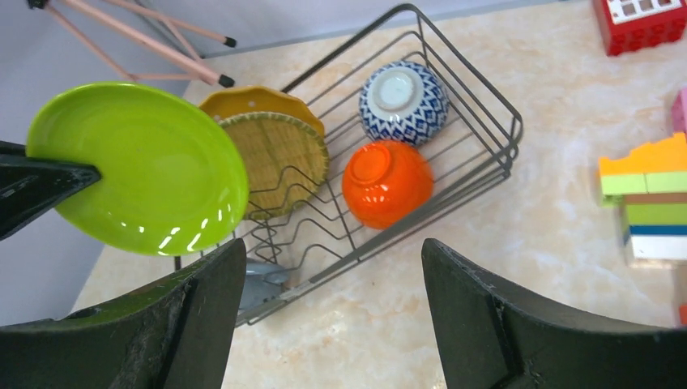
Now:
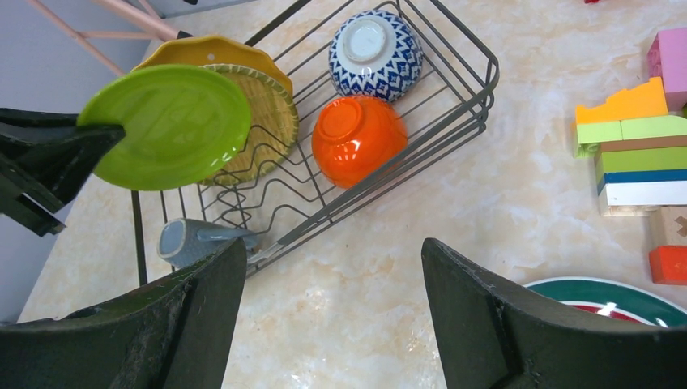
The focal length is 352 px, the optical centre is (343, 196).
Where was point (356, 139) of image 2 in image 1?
[385, 184]
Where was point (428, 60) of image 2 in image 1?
[453, 107]
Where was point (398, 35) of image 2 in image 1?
[426, 85]
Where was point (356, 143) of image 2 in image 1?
[385, 187]
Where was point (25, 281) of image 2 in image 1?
[64, 301]
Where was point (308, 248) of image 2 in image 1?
[335, 284]
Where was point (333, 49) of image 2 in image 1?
[364, 96]
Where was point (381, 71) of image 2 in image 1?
[409, 118]
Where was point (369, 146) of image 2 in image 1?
[397, 189]
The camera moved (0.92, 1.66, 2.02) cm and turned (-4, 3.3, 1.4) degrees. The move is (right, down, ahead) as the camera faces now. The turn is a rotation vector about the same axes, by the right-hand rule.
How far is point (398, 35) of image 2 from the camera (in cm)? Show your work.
Same point in image 1: (426, 85)
Lens distortion: small
With the camera's turn undone = (426, 85) rotated by (4, -3.3, -1.4) degrees = (404, 57)
Parallax in y = 57 - 35 = 22 px
Pixels from centre = 57 - 196 = -139 px
Depth = (focal length · move down - pixels from centre · move ahead) / parallax = (352 · 1.66 - (-139) · 2.02) / 22 = (584.32 - (-280.78)) / 22 = 865.1 / 22 = 39.3 cm
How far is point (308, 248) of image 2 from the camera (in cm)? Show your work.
Same point in image 1: (335, 284)
Lens distortion: small
With the camera's turn undone = (335, 284) rotated by (4, -3.3, -1.4) degrees = (317, 259)
Parallax in y = 259 - 248 = 11 px
Pixels from centre = 259 - 196 = 63 px
Depth = (focal length · move down - pixels from centre · move ahead) / parallax = (352 · 1.66 - 63 · 2.02) / 11 = (584.32 - 127.26) / 11 = 457.06 / 11 = 41.6 cm
